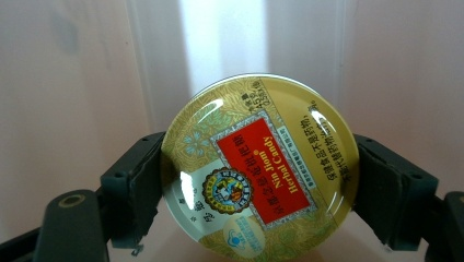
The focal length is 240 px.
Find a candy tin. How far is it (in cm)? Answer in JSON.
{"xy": [259, 150], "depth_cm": 6.9}
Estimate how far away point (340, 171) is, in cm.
7.0
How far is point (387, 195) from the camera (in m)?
0.065
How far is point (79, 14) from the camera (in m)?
0.160
